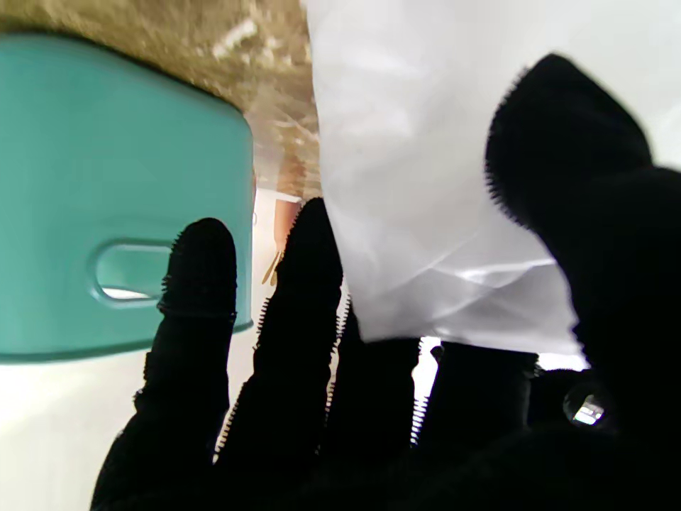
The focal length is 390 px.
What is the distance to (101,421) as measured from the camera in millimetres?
534

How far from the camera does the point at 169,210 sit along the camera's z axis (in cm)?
20.7

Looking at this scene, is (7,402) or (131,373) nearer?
(7,402)

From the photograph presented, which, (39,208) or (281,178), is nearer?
(39,208)

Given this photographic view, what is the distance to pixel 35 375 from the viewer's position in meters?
0.481

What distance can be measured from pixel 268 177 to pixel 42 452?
17.44 inches

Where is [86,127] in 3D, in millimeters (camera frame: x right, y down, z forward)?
(-116, -59, 180)

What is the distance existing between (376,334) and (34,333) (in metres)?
0.154

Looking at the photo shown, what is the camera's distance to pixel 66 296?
0.169 m

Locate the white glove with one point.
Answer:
(421,199)

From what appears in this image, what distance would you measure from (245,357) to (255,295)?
0.363ft

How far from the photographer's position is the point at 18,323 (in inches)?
6.43

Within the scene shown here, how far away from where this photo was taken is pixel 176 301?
9.7 cm

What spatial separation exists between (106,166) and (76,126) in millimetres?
20

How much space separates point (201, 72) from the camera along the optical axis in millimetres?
211

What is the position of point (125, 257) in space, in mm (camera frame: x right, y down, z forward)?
(-102, 1, 186)

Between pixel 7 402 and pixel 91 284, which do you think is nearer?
pixel 91 284

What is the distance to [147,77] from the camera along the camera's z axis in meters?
0.204

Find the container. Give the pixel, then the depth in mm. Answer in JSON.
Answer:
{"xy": [66, 191], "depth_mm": 171}
